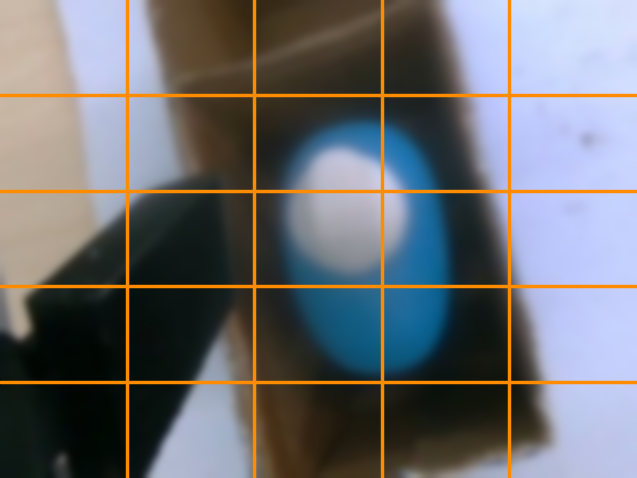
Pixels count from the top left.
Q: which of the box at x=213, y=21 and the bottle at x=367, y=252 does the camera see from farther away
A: box
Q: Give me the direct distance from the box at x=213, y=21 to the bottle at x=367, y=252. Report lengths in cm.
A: 16.9
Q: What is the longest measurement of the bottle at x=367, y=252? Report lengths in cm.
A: 7.9
